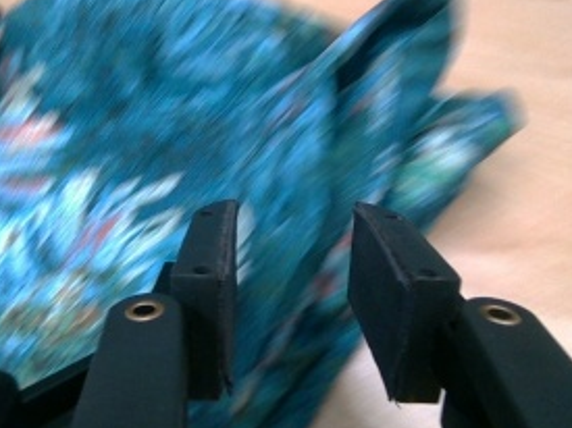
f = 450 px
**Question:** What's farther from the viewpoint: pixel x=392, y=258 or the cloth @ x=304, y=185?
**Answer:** The cloth @ x=304, y=185

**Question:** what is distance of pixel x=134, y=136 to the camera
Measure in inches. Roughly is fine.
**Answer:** 6 in

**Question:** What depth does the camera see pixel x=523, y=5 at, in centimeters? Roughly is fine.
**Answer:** 23 cm

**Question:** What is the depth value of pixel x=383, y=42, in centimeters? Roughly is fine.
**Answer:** 14 cm

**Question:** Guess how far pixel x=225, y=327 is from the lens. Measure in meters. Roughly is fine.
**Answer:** 0.07 m

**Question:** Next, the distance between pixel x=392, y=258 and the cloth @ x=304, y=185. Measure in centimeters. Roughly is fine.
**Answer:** 6 cm

